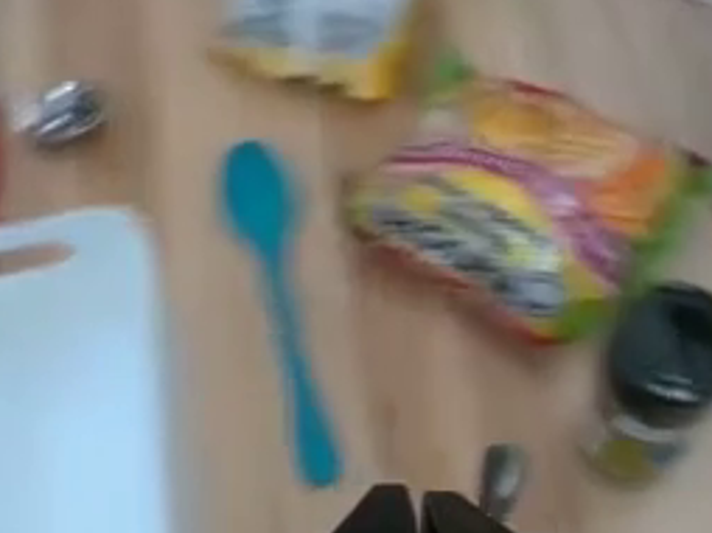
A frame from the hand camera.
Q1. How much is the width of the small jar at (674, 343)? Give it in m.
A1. 0.036 m

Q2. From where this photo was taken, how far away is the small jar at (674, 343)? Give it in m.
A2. 0.294 m

